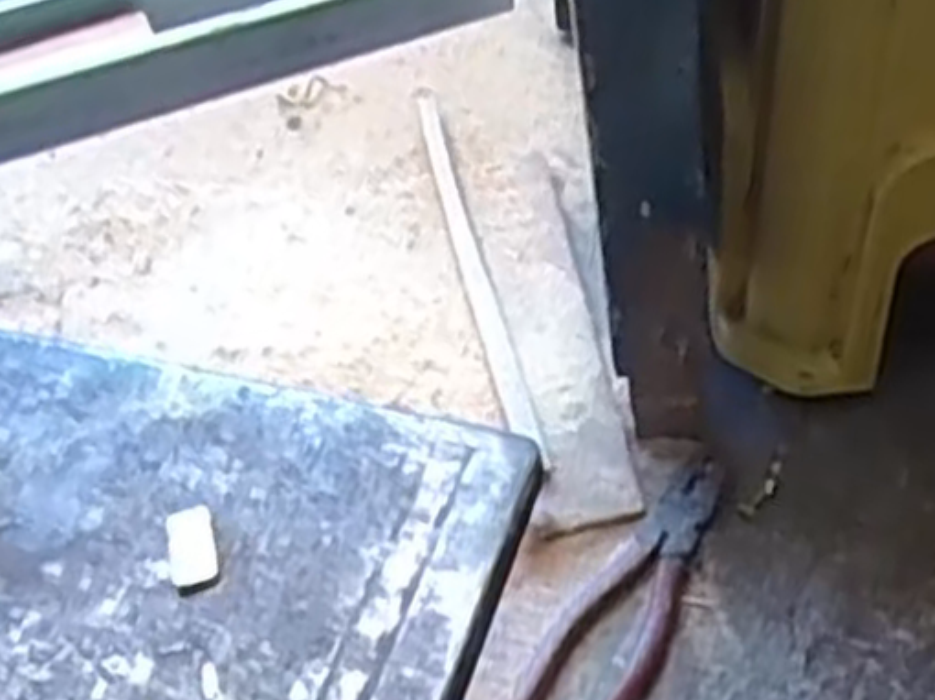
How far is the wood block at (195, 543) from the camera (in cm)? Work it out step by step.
Endpoints: (187, 508), (198, 590)
Physical size ≈ 2.6 cm
Apparent size = sqrt((198 - 187)^2 + (590 - 508)^2) = 83 px
Focal length ≈ 1340 px
Distance = focal length * physical size / apparent size = 1340 * 2.6 / 83 = 42.0 cm
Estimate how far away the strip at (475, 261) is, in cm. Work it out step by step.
Endpoints: (422, 92), (544, 466)
Physical size ≈ 24.6 cm
Apparent size = sqrt((544 - 422)^2 + (466 - 92)^2) = 393 px
Distance = focal length * physical size / apparent size = 1340 * 24.6 / 393 = 83.9 cm
